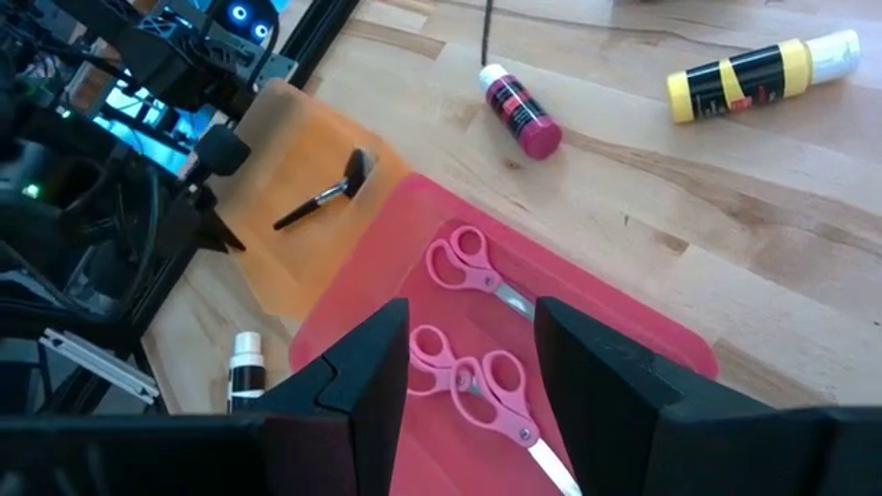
Query: Suppose the picture were reflected as in a mirror. Where would the gripper sit relative to the yellow bottle at 766,75, right or left?
Result: right
Query: Suppose scene points in front of the lens get negative z values. Which object's z is the maximum of the two, the dark-handled brush at 360,166 or the yellow bottle at 766,75?
Result: the yellow bottle
Query: With focus locked on the dark-handled brush at 360,166, does the yellow bottle at 766,75 sit behind the focus or in front of the focus?
Result: in front of the focus
Query: If I exchange the positions of the yellow bottle at 766,75 and the dark-handled brush at 360,166, which way does the yellow bottle at 766,75 travel in this photo, right or left?
Result: left
Query: If the pink bottle at 534,128 were pushed sideways until it fit snugly against the dark-handled brush at 360,166, which way would it travel in the photo, right or left?
Result: left
